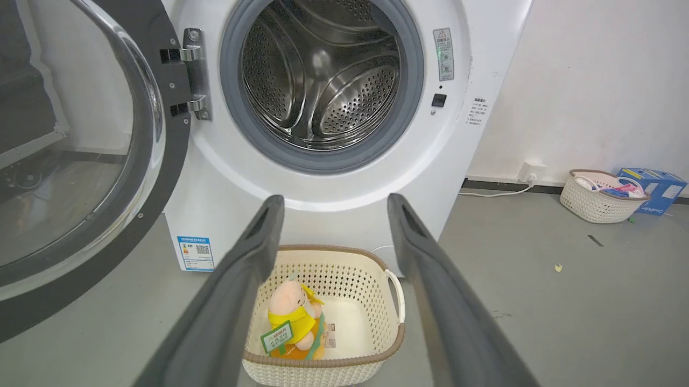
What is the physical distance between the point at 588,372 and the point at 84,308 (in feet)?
3.706

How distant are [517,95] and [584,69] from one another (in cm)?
27.0

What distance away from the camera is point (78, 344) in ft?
1.606

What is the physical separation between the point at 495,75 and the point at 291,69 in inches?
20.81

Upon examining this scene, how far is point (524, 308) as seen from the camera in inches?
26.94

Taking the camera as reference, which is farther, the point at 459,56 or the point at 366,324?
the point at 366,324

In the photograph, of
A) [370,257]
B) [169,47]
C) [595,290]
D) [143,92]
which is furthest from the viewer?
[595,290]

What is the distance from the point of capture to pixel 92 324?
1.722 ft

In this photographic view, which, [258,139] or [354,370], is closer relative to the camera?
[354,370]

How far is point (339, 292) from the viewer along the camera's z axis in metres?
0.628

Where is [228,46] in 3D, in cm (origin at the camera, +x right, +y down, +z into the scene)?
(-17.6, -22.2, 40.5)

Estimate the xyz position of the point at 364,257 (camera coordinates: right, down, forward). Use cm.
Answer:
(5.0, 15.5, 58.1)

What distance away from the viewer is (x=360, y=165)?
0.525m

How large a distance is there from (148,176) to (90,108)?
0.094 metres

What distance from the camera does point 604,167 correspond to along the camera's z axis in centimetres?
119.0

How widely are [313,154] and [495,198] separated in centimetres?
99.5

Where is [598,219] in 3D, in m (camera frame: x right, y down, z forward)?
(1.102, 0.137, 1.071)

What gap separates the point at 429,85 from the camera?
45.2cm

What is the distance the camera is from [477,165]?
3.758 ft

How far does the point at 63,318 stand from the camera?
1.723 feet

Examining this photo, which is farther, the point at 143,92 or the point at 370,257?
the point at 370,257

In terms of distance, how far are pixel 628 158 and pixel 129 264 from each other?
78.68 inches

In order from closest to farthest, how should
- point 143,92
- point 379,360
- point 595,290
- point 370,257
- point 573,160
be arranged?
1. point 143,92
2. point 379,360
3. point 370,257
4. point 595,290
5. point 573,160
